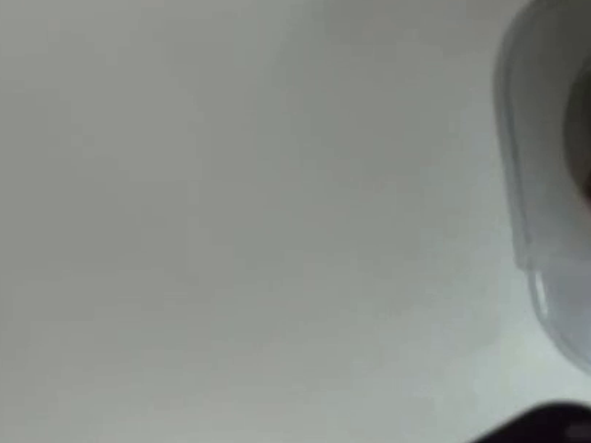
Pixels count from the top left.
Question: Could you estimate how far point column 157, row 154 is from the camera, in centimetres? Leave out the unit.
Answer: 24.4

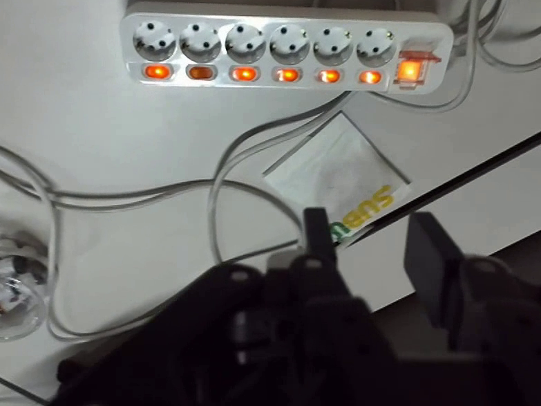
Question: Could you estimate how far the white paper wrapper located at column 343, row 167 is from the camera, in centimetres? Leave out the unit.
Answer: 62.0

